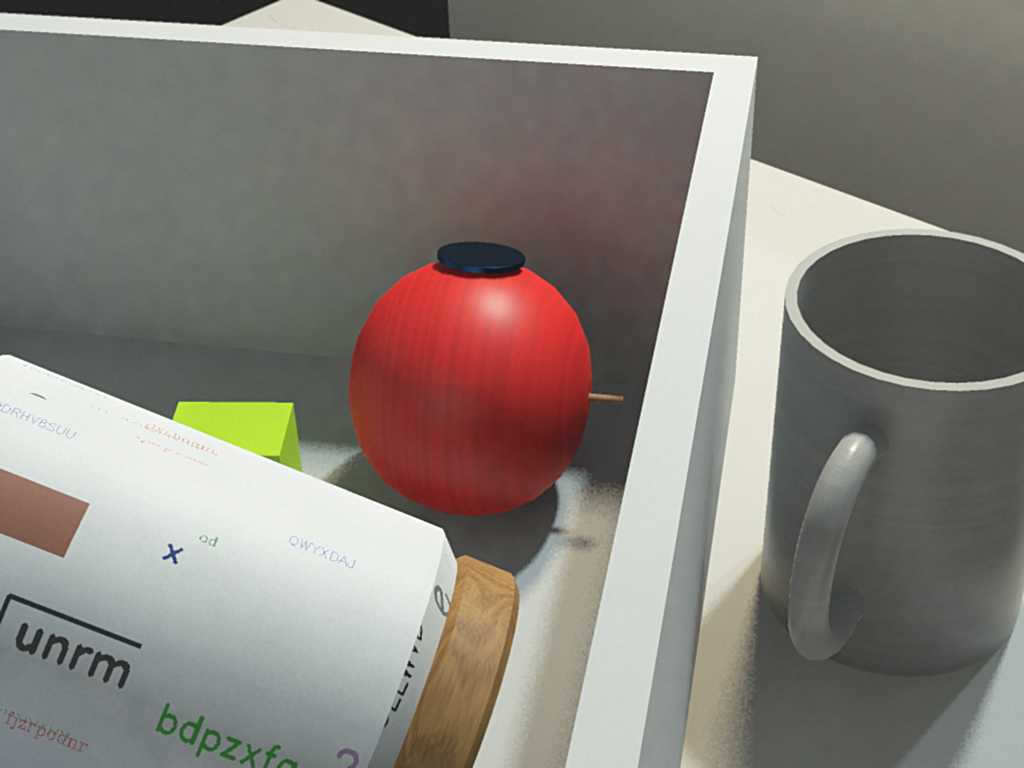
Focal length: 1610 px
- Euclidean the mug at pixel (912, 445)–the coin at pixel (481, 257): 14.0cm
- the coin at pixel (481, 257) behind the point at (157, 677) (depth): 16.1cm
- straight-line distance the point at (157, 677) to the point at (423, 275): 18.7cm
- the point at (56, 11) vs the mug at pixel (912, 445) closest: the mug at pixel (912, 445)
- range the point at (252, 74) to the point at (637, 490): 24.1cm
